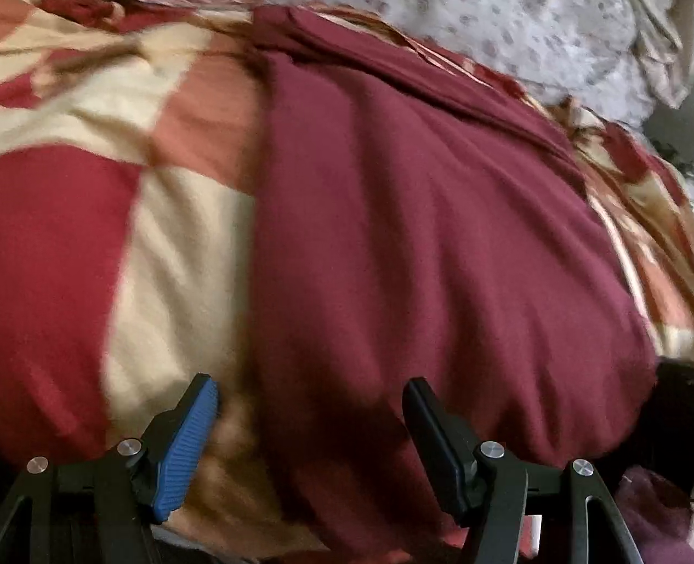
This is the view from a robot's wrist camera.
Prompt: How far do you reckon the spot at pixel (112, 451) is from the spot at pixel (229, 397) in cm?
Response: 5.4

Prompt: Tell me if the spot at pixel (249, 341) is beyond 5 cm from the camera. True or false?
Response: true

Prompt: Checking: how far is the spot at pixel (249, 341) from the spot at pixel (328, 215) in cm?
Response: 6.5

Prompt: Find the depth of the spot at pixel (328, 215). Use cm.
Response: 14.8

Prompt: How long would a straight line from the spot at pixel (309, 512) to the spot at pixel (51, 144) be in cm?
Response: 21.5

Prompt: How far does the camera sit from the spot at pixel (408, 165) in cm?
Response: 17.9

Prompt: farther from camera: the spot at pixel (229, 397) than the spot at pixel (112, 451)? True or false?
Response: true

Prompt: What's the range from the camera to the spot at pixel (309, 512) in cm?
Response: 10.5

